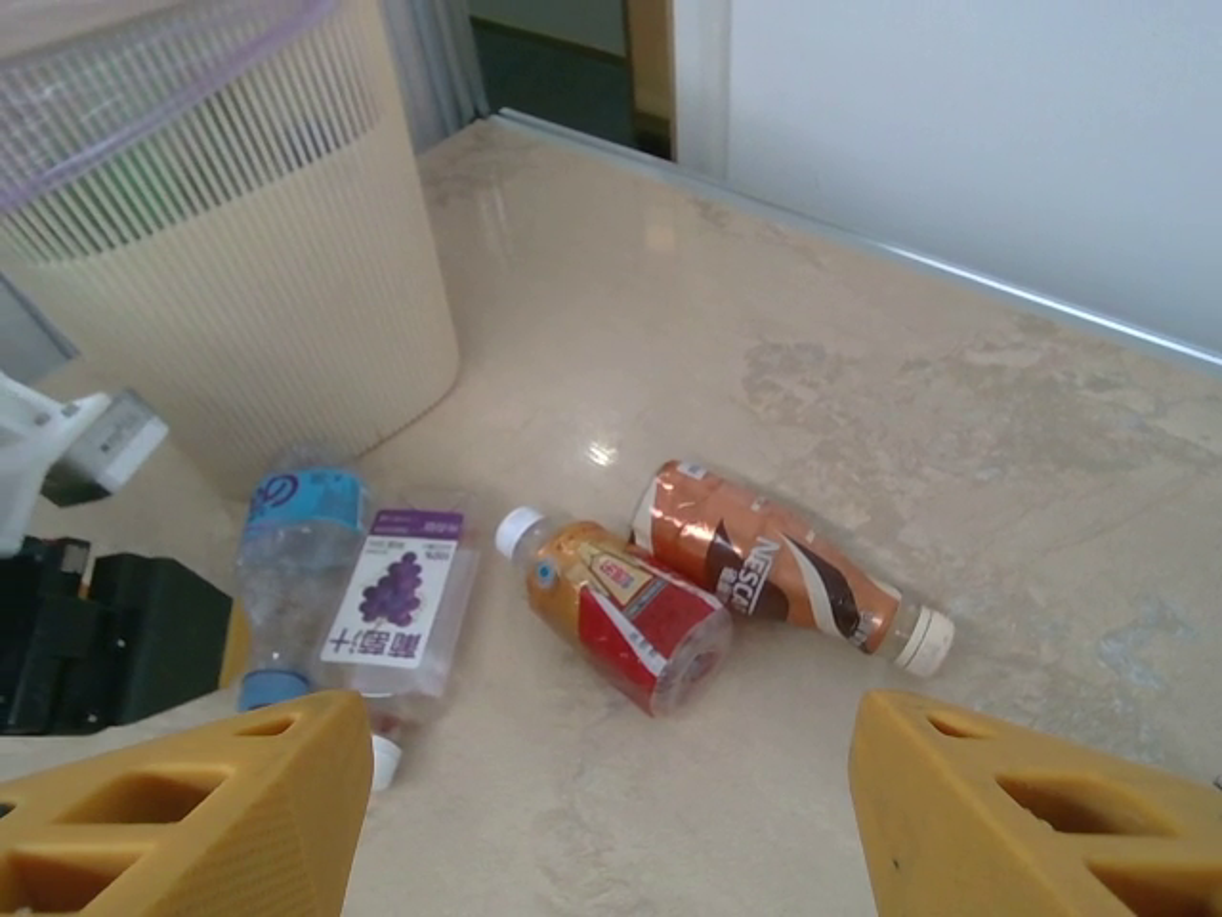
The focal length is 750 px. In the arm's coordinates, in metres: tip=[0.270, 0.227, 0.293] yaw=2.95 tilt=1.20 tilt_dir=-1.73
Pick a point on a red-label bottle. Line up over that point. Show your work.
Red-label bottle: pixel (625, 604)
Going straight down, the gripper lands: below the picture
Offset right in the picture ≈ -0.013 m
Offset up in the picture ≈ 0.146 m
Picture right, in the arm's axes = (cos(yaw), sin(yaw)) = (cos(2.95), sin(2.95)) = (-0.982, 0.190)
Picture up, in the arm's axes = (-sin(yaw), cos(yaw)) = (-0.190, -0.982)
Move = offset right · picture right + offset up · picture up = -0.013 · (-0.982, 0.190) + 0.146 · (-0.190, -0.982) = (-0.015, -0.146) m
Goal = tip + move = (0.270, 0.227) + (-0.015, -0.146) = (0.255, 0.081) m
Distance to move = √((-0.015)² + (-0.146)²) = 0.147 m
Lined up already (within 0.02 m)? 0.147 ≥ 0.02, so no
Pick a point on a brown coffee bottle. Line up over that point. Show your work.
Brown coffee bottle: pixel (783, 575)
Going straight down, the gripper lands: below the picture
Offset right in the picture ≈ 0.064 m
Offset up in the picture ≈ 0.164 m
Picture right, in the arm's axes = (cos(yaw), sin(yaw)) = (cos(2.95), sin(2.95)) = (-0.982, 0.190)
Picture up, in the arm's axes = (-sin(yaw), cos(yaw)) = (-0.190, -0.982)
Move = offset right · picture right + offset up · picture up = 0.064 · (-0.982, 0.190) + 0.164 · (-0.190, -0.982) = (-0.094, -0.149) m
Goal = tip + move = (0.270, 0.227) + (-0.094, -0.149) = (0.176, 0.078) m
Distance to move = √((-0.094)² + (-0.149)²) = 0.176 m
Lined up already (within 0.02 m)? 0.176 ≥ 0.02, so no
